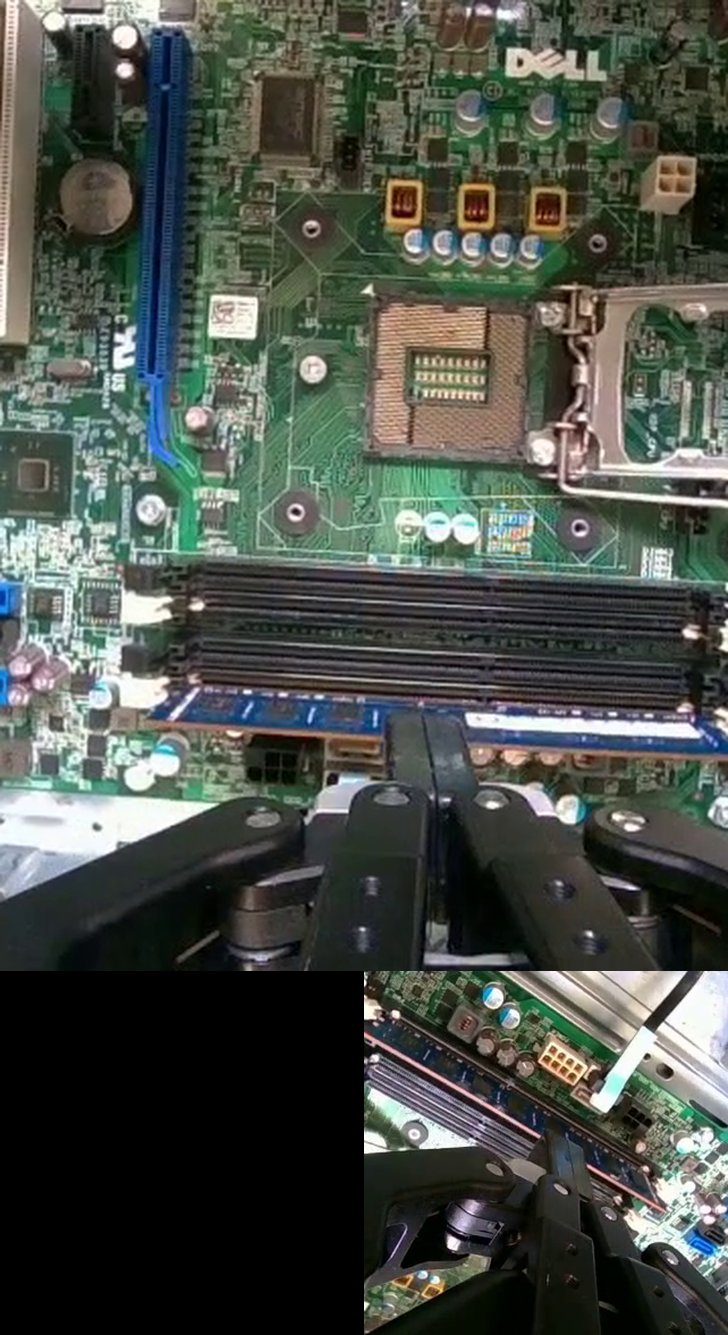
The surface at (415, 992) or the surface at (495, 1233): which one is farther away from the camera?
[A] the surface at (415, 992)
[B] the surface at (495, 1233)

[A] the surface at (415, 992)

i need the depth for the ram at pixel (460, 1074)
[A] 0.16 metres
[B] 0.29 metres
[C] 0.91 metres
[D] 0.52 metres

[A] 0.16 metres

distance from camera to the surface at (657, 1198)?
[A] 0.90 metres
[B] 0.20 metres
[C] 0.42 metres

[B] 0.20 metres

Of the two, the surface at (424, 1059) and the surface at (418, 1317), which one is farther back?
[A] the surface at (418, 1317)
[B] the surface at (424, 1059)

[B] the surface at (424, 1059)

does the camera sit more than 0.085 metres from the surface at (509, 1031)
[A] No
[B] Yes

[B] Yes

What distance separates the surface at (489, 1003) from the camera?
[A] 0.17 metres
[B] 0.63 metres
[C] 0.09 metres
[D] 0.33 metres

[A] 0.17 metres

